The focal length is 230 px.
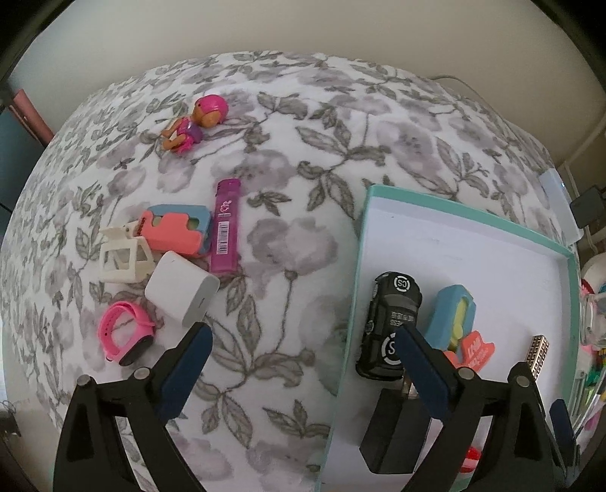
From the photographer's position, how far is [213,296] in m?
0.165

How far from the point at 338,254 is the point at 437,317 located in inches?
3.33

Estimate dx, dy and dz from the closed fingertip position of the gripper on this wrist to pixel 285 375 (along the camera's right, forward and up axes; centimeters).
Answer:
(-1.2, 1.7, -4.5)

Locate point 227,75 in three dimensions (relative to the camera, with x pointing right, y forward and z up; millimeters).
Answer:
(-116, 264, 288)

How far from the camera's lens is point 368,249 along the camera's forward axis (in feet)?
0.556

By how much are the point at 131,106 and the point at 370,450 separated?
0.562 meters

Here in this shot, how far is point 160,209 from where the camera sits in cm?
17.1

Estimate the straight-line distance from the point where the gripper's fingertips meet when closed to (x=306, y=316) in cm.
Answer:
3.0

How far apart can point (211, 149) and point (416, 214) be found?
20.6 cm

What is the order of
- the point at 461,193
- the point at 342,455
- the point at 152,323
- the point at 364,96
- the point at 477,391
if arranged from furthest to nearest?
1. the point at 364,96
2. the point at 461,193
3. the point at 152,323
4. the point at 342,455
5. the point at 477,391

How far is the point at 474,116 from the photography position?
229 millimetres

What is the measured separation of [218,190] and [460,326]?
21.0 centimetres

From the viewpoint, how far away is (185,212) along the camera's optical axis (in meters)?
0.169

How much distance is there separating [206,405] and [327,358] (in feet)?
0.325

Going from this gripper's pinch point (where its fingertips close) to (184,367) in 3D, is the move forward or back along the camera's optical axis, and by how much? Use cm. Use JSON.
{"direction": "back", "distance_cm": 5.4}

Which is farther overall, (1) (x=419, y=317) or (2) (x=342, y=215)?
(2) (x=342, y=215)

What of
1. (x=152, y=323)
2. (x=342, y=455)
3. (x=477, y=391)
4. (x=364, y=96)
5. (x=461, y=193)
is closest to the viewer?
(x=477, y=391)

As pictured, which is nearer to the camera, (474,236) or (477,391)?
(477,391)

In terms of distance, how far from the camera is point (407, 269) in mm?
164

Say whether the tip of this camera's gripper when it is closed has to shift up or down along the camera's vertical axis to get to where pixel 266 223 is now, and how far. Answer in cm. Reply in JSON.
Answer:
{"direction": "up", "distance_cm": 6.4}

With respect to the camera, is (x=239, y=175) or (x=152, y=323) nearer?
(x=152, y=323)

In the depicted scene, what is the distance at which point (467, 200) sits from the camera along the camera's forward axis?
186 millimetres

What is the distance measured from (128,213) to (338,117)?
24.4 cm

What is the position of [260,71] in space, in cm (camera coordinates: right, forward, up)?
(-6.2, 26.0, 28.3)

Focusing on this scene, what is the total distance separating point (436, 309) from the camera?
130mm

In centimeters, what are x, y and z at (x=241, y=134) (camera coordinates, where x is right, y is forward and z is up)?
(-6.4, 21.4, 13.2)

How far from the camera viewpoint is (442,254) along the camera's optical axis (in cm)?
16.6
